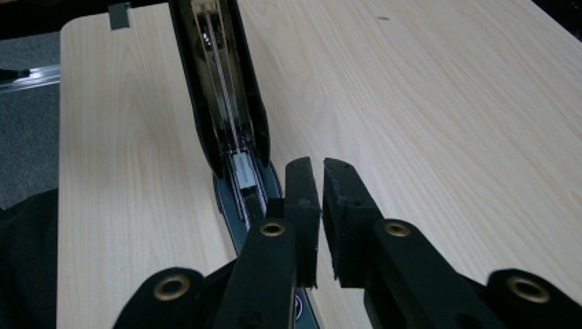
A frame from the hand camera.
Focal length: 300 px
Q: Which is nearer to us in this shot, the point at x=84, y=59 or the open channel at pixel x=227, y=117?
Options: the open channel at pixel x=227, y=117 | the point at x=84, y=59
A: the open channel at pixel x=227, y=117
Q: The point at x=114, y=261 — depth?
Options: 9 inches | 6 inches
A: 9 inches
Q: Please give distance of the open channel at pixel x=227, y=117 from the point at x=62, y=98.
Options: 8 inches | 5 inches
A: 8 inches
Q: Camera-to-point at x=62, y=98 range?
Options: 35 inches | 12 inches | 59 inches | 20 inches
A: 12 inches
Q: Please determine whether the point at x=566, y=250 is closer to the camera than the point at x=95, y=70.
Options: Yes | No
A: Yes
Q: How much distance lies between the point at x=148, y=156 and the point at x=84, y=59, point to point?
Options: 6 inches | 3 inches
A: 6 inches
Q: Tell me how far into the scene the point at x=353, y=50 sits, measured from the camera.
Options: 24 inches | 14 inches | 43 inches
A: 14 inches
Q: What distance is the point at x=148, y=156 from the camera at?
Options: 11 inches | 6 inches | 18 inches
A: 11 inches
